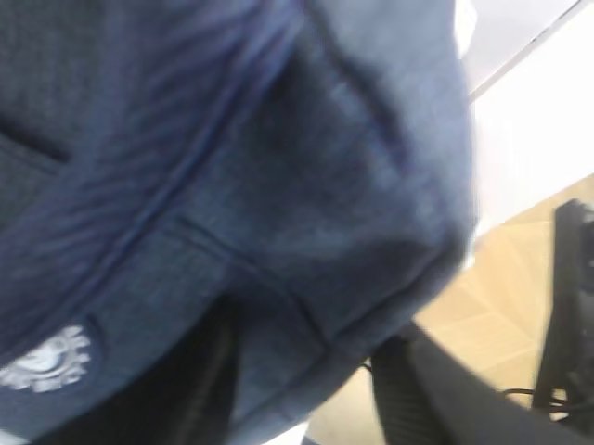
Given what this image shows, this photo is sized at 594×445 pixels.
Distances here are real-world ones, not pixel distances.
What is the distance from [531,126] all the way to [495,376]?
0.795 meters

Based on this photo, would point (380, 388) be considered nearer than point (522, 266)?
Yes

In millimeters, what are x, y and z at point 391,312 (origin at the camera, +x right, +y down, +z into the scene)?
(21, 24, 104)

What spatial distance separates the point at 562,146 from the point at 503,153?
0.419 feet

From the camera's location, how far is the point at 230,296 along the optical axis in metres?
0.111

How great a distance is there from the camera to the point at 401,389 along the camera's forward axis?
0.302 feet

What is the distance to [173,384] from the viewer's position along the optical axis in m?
0.077

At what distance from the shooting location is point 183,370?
3.23 inches

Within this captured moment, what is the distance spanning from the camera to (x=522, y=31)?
87.2 centimetres

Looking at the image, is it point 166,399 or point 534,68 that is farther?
point 534,68

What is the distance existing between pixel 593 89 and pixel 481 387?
3.522ft

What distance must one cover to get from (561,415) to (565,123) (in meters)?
0.864

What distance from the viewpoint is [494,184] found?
4.120 feet

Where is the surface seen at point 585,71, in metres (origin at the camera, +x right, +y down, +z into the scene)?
(0.570, -0.268, 0.911)

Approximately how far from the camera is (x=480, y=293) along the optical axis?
1.560 meters

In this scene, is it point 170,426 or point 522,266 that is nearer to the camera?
point 170,426

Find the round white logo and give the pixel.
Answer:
(46, 357)

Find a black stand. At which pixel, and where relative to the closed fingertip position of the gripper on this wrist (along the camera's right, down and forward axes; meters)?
(570, 278), offset (0.225, 0.024, 0.265)

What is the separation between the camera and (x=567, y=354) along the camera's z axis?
35.6cm
